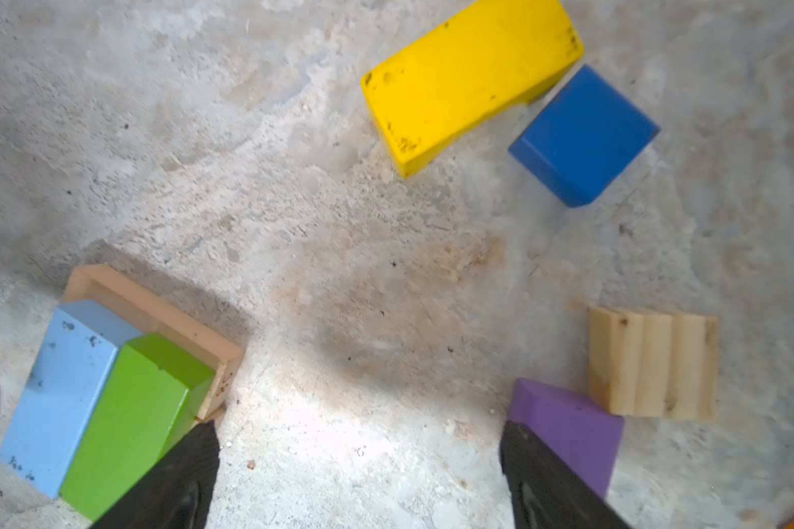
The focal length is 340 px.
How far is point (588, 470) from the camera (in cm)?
10.8
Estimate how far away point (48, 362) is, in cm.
12.2
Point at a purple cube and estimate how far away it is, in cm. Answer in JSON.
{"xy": [579, 431], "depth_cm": 10.8}
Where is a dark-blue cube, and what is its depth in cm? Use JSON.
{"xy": [589, 133], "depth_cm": 10.6}
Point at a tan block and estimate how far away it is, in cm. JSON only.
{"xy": [653, 353], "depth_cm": 10.5}
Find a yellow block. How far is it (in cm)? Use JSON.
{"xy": [494, 57], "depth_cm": 9.9}
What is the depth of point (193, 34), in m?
0.144
